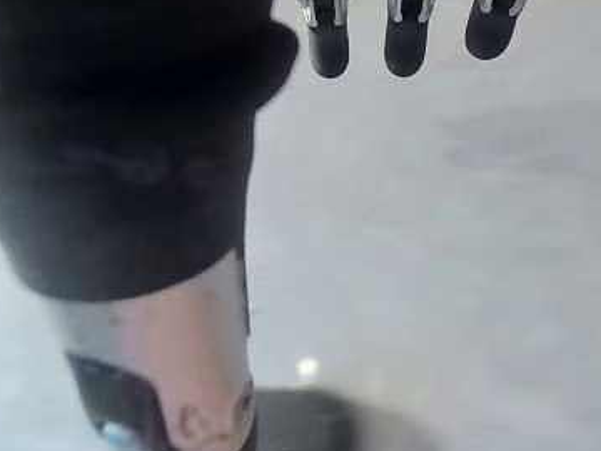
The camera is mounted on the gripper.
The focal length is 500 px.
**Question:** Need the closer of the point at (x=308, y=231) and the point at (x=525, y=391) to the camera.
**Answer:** point at (x=525, y=391)

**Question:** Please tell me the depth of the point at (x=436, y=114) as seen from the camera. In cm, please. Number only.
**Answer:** 18.7

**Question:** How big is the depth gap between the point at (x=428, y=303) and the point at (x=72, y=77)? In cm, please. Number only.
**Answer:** 11.2

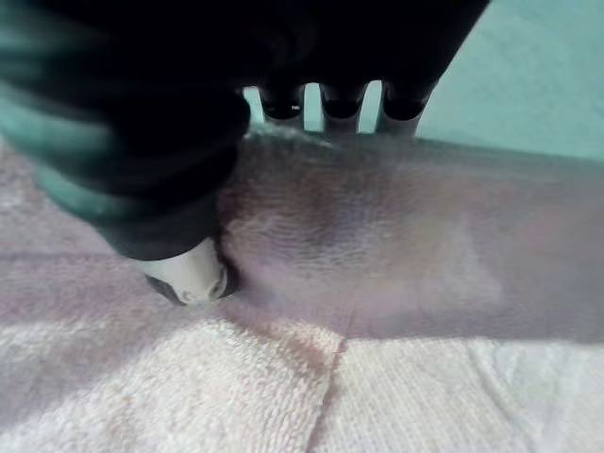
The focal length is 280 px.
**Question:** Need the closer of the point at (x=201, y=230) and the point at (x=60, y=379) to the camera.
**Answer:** point at (x=201, y=230)

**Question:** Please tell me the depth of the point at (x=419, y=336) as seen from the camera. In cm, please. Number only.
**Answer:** 14.2

